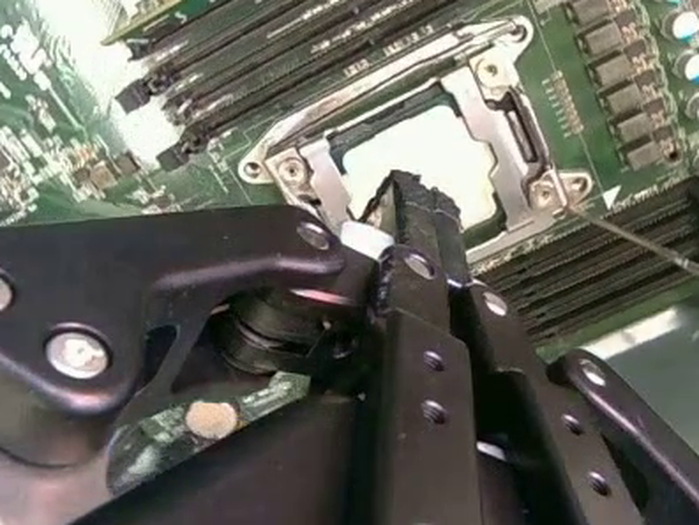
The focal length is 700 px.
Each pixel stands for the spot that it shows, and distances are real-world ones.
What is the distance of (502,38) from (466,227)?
61 mm

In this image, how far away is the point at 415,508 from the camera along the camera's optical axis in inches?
2.61

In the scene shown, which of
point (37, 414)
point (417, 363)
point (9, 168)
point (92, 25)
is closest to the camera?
point (37, 414)

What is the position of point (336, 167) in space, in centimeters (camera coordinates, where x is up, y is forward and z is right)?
(3.0, 22.4, -0.4)

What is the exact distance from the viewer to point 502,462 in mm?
92

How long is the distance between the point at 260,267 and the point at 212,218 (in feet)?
0.034

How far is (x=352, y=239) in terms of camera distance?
13.2cm

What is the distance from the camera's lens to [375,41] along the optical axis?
0.210 meters

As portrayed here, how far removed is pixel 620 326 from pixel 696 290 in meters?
0.030

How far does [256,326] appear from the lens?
107 mm

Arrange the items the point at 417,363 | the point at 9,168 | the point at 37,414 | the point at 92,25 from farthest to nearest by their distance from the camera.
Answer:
the point at 9,168 > the point at 92,25 > the point at 417,363 > the point at 37,414

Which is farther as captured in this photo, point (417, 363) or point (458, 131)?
point (458, 131)

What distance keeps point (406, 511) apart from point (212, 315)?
5.3 centimetres

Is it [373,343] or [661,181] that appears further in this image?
[661,181]

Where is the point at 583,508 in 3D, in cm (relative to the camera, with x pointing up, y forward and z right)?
(-2.7, 7.6, 2.6)

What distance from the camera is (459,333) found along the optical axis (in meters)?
0.119

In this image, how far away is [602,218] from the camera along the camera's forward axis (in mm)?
240

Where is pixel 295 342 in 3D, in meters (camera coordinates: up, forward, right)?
(-0.012, 0.111, -0.008)

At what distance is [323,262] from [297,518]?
2.03 inches

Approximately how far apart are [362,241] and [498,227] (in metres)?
0.116

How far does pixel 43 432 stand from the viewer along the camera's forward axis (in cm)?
6.6

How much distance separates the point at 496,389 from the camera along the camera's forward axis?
103 millimetres

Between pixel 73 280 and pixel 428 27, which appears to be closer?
pixel 73 280
